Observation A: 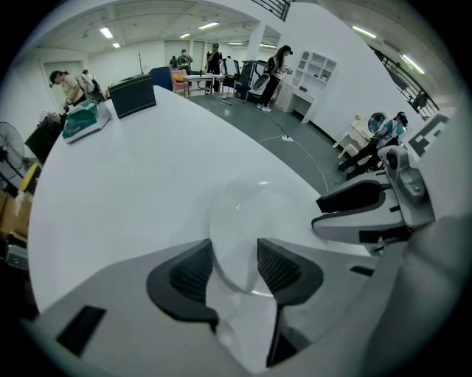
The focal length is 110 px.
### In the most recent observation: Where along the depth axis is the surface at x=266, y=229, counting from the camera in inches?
Approximately 5in.

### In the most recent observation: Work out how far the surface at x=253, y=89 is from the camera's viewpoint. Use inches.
Approximately 87in.

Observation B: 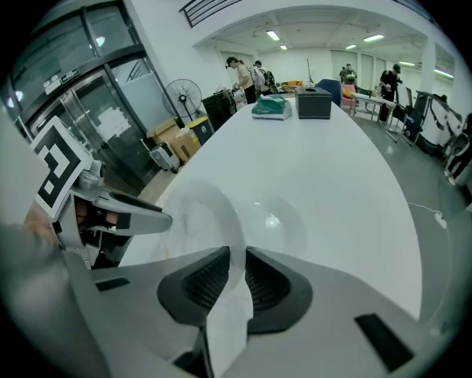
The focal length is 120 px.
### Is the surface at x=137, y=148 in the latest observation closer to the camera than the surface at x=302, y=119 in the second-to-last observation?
Yep.

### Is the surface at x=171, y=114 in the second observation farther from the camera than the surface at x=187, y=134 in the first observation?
Yep.

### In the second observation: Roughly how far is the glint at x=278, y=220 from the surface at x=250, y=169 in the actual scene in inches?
Approximately 6in.

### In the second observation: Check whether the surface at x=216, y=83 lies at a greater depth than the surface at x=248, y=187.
Yep.

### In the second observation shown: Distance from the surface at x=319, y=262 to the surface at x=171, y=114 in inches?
Approximately 123in.

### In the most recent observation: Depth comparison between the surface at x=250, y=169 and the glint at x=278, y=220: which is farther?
The surface at x=250, y=169.

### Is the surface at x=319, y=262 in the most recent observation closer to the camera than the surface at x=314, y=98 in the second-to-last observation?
Yep.

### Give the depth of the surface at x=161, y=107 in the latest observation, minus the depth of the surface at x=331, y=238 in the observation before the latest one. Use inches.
72in.

